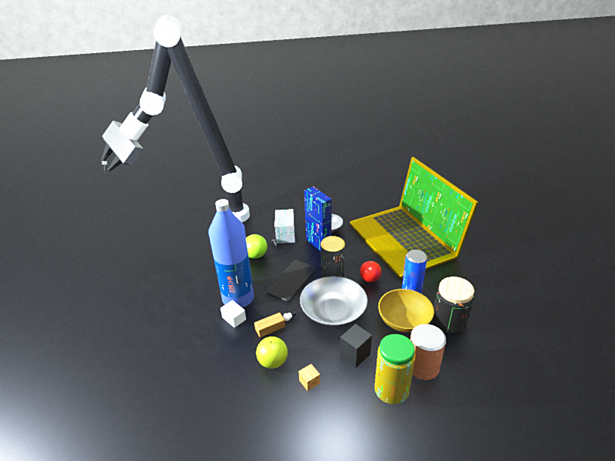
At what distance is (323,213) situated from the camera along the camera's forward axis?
1308 mm

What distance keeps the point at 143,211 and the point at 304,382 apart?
92.7 cm

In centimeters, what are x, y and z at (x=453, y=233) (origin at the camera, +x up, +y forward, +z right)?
(-1.0, 134.8, 43.2)

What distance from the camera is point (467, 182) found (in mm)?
1703

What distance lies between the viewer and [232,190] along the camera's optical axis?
4.807 ft

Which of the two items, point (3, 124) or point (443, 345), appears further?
point (3, 124)

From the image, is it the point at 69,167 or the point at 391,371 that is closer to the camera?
the point at 391,371

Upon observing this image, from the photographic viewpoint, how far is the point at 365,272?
4.122 ft

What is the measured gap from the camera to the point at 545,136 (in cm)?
199.1

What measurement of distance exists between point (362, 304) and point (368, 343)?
14.7 centimetres

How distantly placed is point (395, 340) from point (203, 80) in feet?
7.517

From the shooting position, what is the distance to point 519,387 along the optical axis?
1.002 metres

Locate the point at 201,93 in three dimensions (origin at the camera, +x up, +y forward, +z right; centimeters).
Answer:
(38.8, 128.6, -30.1)

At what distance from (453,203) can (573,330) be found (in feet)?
1.467

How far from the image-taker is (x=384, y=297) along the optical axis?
46.64 inches

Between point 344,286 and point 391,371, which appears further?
point 344,286

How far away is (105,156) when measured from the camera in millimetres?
1387
